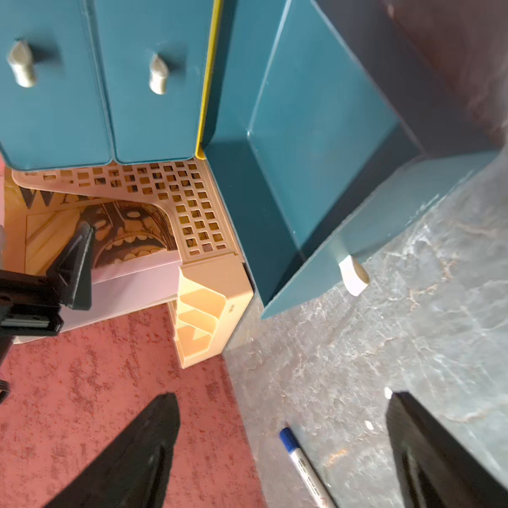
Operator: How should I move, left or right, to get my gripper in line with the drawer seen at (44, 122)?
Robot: left
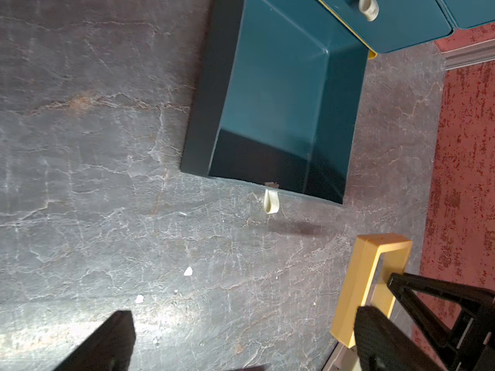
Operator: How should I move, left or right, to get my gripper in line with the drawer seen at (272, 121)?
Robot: right
